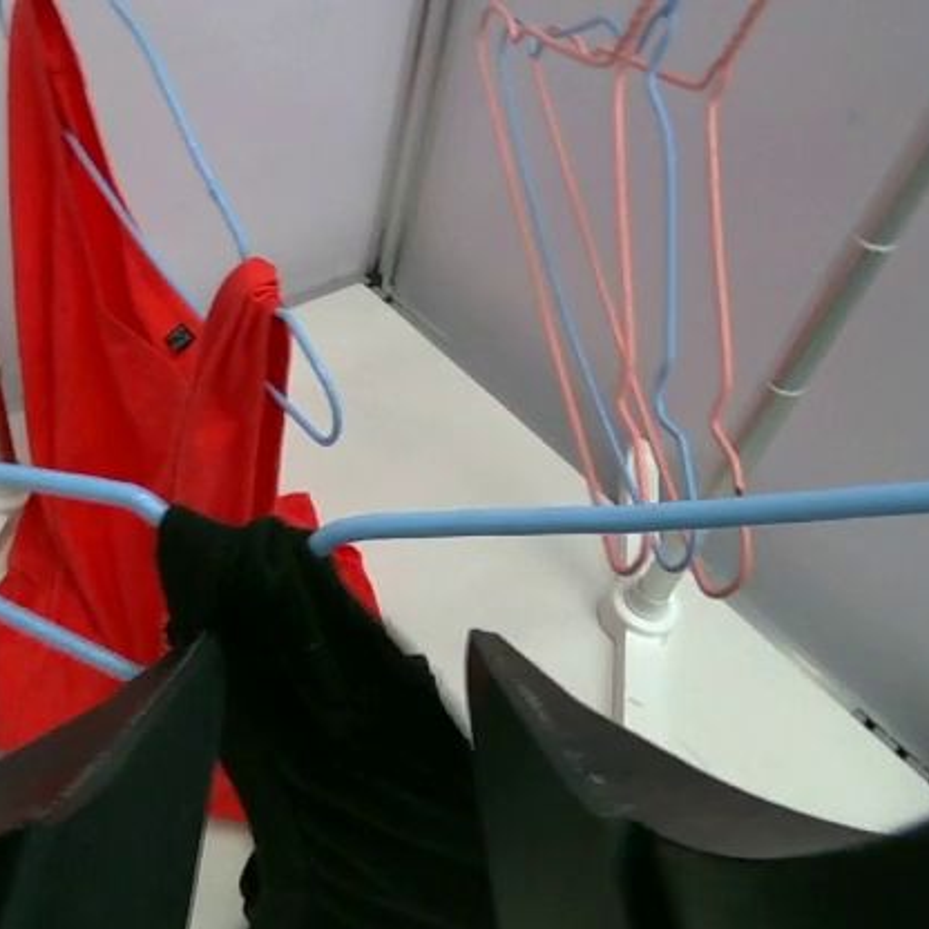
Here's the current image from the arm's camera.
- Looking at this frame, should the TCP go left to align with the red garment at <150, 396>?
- yes
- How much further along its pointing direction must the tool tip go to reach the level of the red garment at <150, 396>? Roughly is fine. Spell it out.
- thirty-three centimetres
